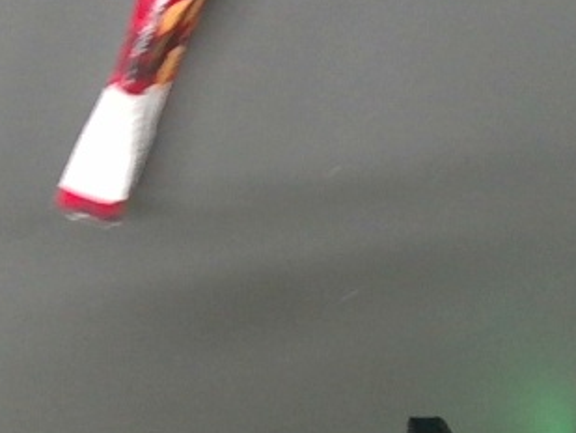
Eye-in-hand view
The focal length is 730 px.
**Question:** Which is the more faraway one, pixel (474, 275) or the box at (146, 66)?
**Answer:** pixel (474, 275)

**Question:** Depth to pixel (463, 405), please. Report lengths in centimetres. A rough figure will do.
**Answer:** 69cm

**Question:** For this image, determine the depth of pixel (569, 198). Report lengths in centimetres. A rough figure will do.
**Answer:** 63cm

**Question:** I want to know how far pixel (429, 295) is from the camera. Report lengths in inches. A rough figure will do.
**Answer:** 25in

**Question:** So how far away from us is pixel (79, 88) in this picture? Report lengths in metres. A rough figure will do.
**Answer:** 0.54m

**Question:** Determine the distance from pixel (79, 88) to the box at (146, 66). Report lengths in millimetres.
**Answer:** 125mm

